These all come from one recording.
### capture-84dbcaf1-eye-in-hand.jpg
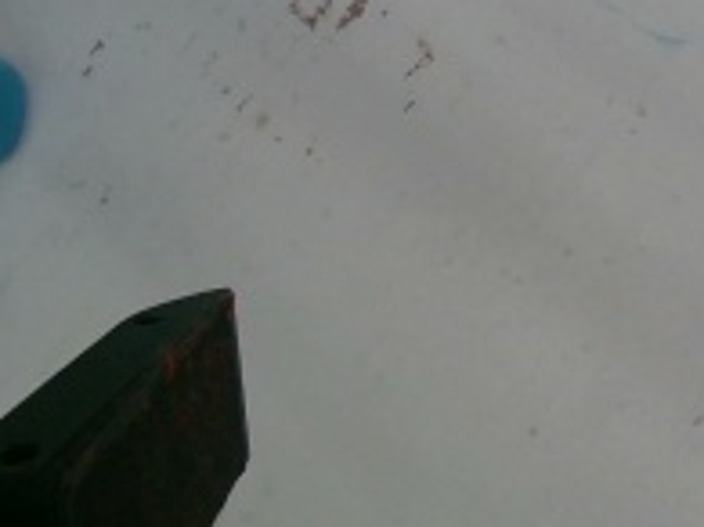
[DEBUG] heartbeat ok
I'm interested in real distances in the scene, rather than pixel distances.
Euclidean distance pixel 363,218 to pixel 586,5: 0.122 m
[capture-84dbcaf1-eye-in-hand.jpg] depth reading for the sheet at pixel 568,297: 0.290 m
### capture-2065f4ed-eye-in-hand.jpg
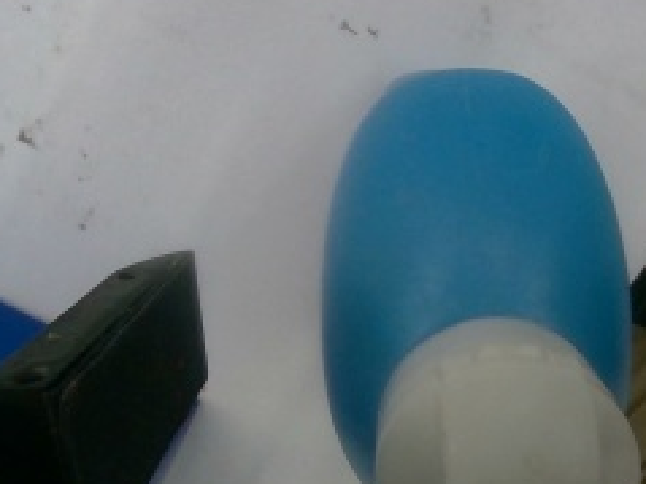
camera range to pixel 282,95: 0.249 m
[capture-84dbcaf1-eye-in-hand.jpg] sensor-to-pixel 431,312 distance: 0.304 m
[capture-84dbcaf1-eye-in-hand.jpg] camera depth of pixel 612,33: 0.297 m
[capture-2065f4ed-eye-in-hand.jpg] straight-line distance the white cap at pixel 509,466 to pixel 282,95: 0.207 m
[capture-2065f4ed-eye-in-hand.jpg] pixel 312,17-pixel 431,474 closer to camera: Pixel 431,474
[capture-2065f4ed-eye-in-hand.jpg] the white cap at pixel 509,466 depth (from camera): 0.064 m
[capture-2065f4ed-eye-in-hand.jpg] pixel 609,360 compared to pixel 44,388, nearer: Pixel 44,388
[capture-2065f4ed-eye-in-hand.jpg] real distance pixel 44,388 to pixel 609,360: 0.075 m
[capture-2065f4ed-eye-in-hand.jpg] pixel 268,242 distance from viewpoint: 0.266 m
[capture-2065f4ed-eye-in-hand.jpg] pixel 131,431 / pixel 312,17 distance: 0.198 m
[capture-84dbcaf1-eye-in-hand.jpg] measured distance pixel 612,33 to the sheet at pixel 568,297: 0.105 m
